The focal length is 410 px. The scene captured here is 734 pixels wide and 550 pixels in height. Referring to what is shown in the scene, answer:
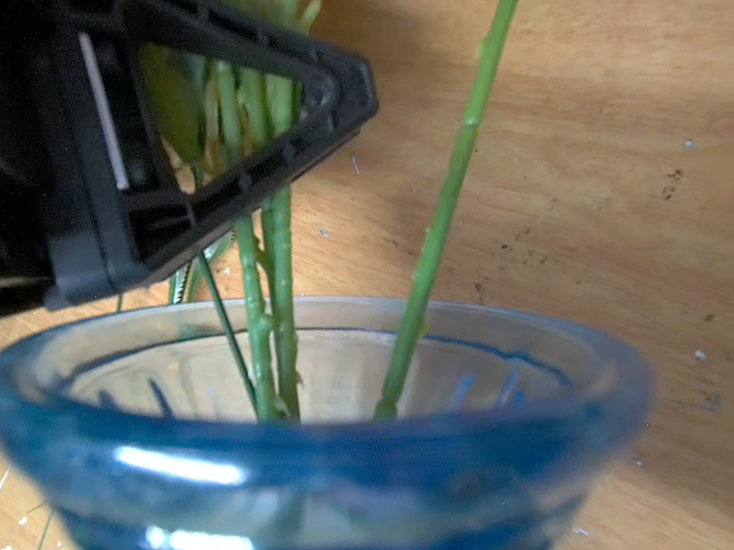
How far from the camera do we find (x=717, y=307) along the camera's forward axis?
16.1 cm

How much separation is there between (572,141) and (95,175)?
17.3cm

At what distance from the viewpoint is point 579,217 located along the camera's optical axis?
17.4 centimetres

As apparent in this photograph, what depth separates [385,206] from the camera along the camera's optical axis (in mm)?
188

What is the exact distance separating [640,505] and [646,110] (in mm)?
133

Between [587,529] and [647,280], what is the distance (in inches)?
3.25

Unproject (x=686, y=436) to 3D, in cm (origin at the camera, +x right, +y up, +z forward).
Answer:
(10.1, -4.9, 15.5)

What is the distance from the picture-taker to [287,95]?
105 millimetres

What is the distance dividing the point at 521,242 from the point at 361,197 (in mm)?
68

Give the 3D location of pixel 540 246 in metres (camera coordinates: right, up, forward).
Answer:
(0.065, 0.011, 0.174)

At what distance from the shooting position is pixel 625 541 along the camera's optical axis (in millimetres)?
151

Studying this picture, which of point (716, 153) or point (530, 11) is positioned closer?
point (716, 153)

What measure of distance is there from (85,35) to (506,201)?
0.154 m

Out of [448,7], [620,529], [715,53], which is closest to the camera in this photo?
[620,529]

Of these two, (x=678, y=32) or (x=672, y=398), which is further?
(x=678, y=32)

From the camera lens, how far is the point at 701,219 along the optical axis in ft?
0.548

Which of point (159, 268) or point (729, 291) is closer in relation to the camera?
point (159, 268)

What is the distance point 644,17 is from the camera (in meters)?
0.185

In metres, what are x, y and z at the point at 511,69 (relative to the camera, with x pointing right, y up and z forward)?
(0.060, 0.083, 0.191)

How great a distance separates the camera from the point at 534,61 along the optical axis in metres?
0.189

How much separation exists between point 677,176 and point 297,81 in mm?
146

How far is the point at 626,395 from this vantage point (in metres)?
0.145

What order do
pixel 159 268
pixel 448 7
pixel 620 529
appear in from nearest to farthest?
pixel 159 268 → pixel 620 529 → pixel 448 7
